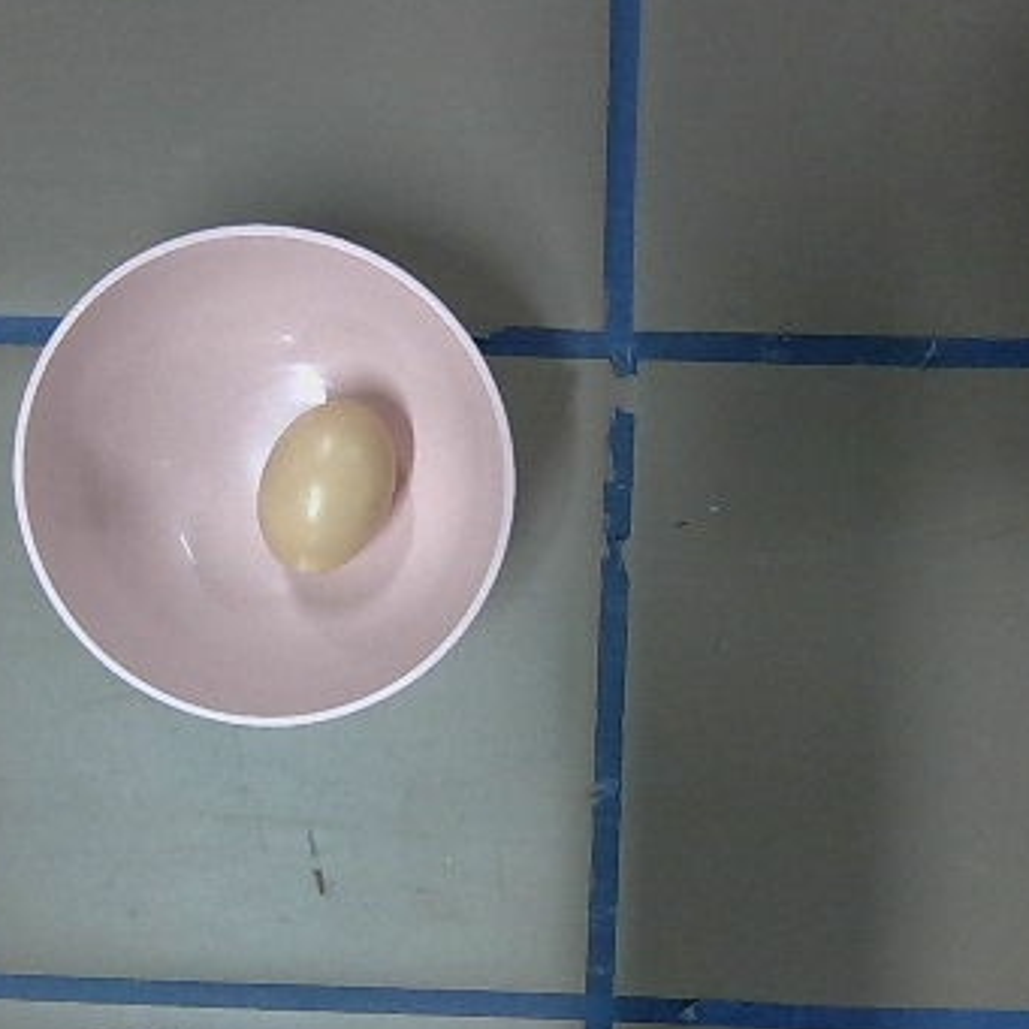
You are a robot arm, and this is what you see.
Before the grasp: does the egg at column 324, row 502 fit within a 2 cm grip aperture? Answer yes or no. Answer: No.
